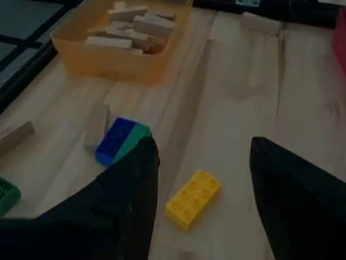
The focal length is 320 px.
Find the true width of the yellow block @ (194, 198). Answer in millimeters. 35
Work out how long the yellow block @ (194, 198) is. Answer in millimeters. 68
